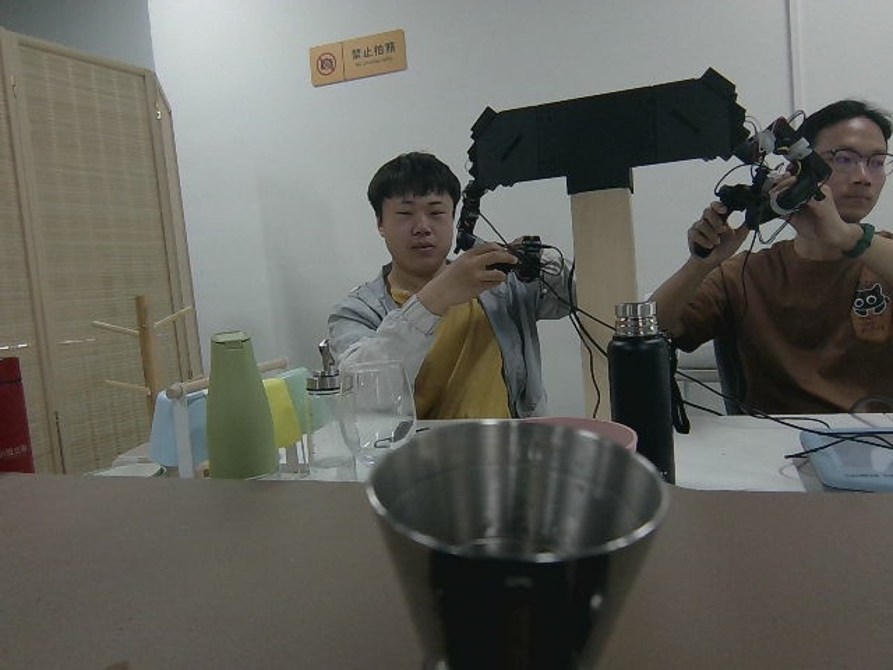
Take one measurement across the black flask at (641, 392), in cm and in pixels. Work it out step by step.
Physical span ≈ 6.6 cm
Opposite edges: (611, 395), (670, 391)
Apparent span = √((670 − 611)² + (395 − 391)²) = 59 px
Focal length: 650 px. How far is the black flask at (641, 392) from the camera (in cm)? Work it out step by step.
Distance = focal length × physical span / apparent span = 650 × 6.6 / 59 = 72.7 cm
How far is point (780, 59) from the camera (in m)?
2.117
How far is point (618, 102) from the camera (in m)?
1.018
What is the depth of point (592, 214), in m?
1.062
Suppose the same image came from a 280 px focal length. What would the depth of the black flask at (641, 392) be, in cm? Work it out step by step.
Distance = focal length × physical span / apparent span = 280 × 6.6 / 59 = 31.3 cm
